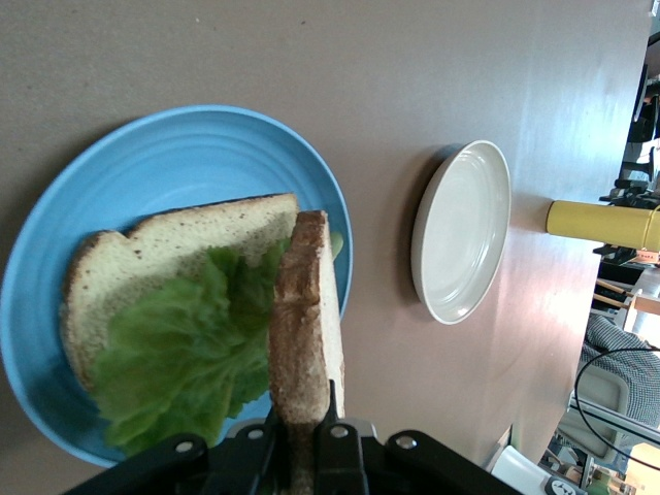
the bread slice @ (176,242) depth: 21 centimetres
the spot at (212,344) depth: 20 centimetres
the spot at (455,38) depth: 38 centimetres
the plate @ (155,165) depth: 20 centimetres
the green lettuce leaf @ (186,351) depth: 20 centimetres
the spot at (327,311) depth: 17 centimetres
